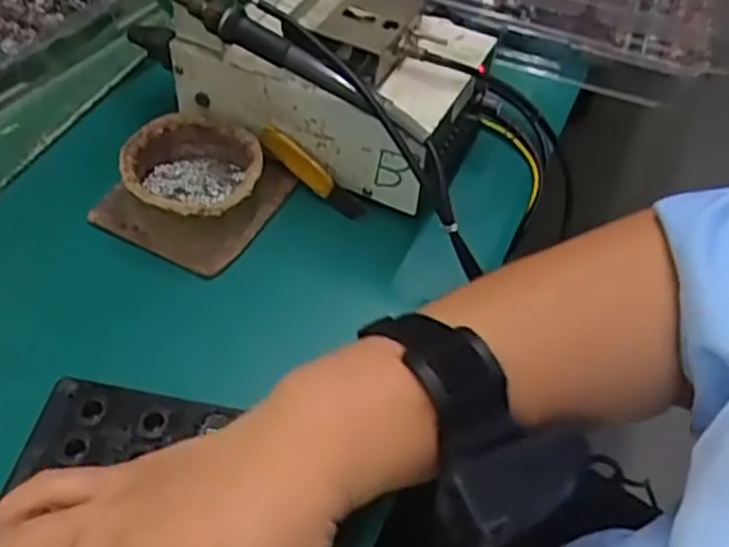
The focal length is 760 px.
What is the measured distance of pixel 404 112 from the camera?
427 mm

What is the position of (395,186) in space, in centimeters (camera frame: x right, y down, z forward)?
(1.9, -5.3, 46.5)

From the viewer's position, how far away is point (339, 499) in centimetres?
29.6

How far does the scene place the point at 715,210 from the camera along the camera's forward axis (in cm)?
34.6

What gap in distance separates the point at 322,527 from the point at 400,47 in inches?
11.37

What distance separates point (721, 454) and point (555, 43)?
15.96 inches

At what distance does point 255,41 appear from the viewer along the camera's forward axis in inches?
17.13

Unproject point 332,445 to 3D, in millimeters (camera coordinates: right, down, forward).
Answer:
(-13, 67, 298)

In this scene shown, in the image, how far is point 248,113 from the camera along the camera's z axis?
48.1cm

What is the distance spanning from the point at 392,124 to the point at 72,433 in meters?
0.233

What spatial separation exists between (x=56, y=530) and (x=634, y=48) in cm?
50.4

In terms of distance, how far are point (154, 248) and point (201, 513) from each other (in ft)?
0.708

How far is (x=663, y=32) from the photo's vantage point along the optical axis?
57.3 centimetres

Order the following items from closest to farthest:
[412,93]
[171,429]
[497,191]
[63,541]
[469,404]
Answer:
[63,541] < [469,404] < [171,429] < [412,93] < [497,191]

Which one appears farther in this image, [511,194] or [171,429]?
[511,194]

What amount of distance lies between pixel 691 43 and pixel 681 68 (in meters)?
0.019

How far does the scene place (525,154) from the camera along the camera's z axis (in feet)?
1.720

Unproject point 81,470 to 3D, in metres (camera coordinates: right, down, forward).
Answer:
(-0.116, 0.081, 0.307)

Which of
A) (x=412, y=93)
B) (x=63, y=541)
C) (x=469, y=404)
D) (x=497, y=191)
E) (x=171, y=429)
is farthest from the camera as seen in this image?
(x=497, y=191)

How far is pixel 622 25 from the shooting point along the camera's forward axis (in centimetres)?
57.3

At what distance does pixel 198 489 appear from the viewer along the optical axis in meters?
0.283

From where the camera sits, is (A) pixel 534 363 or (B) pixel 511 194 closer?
(A) pixel 534 363

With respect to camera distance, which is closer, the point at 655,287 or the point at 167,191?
the point at 655,287
